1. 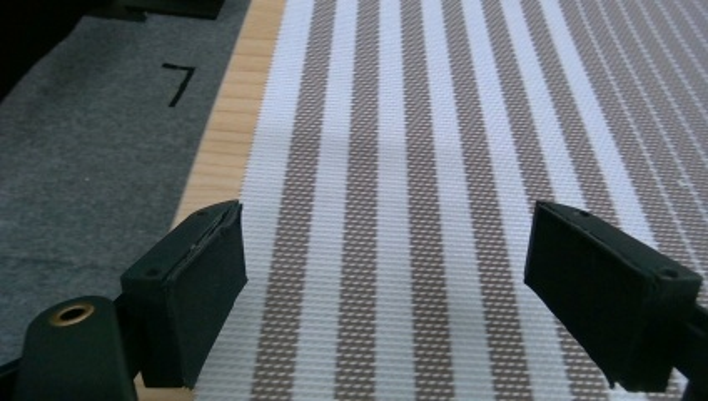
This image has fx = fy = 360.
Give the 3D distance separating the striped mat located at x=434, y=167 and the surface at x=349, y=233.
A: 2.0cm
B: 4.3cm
B: 4.3cm
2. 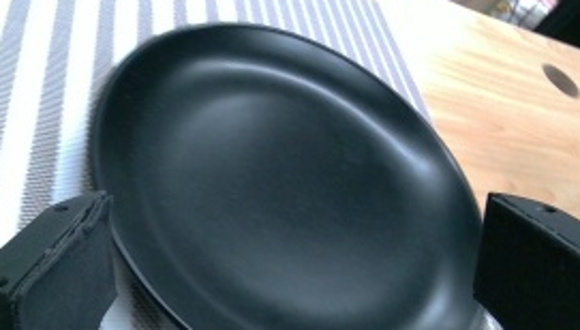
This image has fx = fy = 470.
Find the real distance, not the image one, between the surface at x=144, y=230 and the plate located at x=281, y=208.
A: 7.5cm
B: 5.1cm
A: 7.5cm
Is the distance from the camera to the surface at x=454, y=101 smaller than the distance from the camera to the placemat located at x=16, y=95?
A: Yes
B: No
B: No
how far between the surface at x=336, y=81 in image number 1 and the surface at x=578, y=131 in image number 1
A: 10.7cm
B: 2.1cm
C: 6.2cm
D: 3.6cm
A: 10.7cm
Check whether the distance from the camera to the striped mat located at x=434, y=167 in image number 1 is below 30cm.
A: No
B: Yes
B: Yes
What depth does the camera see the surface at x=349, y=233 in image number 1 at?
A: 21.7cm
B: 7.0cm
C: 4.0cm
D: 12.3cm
D: 12.3cm
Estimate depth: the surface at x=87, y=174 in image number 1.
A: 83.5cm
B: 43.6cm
A: 83.5cm
